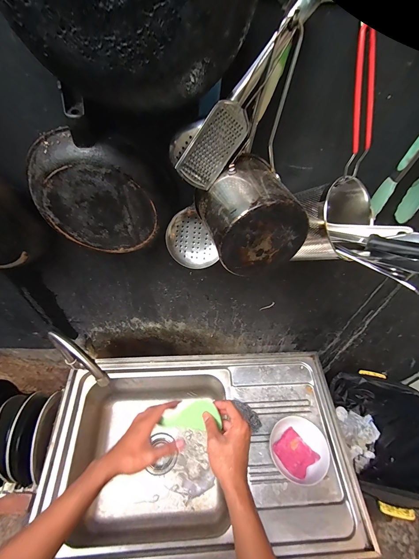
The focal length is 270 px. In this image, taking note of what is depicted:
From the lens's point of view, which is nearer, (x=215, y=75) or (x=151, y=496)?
(x=215, y=75)

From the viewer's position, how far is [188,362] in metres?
0.84

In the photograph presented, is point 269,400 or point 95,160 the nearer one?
point 95,160

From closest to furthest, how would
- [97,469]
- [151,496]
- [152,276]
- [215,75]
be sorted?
[215,75] → [97,469] → [152,276] → [151,496]

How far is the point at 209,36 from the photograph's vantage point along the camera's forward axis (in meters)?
0.23

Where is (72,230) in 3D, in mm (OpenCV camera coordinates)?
(-233, -83, 455)

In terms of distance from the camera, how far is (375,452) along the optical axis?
117.9 cm

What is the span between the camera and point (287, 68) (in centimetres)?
30.5

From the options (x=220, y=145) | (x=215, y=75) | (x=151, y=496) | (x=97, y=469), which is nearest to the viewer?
(x=215, y=75)

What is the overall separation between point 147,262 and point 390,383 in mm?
1052

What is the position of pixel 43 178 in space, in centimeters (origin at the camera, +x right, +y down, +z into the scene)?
(-23.3, -14.2, 37.6)

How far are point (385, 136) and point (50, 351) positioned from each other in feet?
3.51

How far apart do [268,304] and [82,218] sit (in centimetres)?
50.2

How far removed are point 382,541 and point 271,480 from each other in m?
1.00

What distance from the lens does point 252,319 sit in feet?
2.65

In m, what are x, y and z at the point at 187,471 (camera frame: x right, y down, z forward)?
(-0.069, 0.596, 0.834)

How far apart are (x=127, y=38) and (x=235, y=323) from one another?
0.69 meters

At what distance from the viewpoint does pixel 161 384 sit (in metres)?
0.95

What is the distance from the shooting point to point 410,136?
15.04 inches

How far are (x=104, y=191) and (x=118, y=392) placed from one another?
0.77 metres

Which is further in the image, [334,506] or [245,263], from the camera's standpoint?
[334,506]

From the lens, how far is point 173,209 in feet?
1.51

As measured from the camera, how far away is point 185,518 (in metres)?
0.76
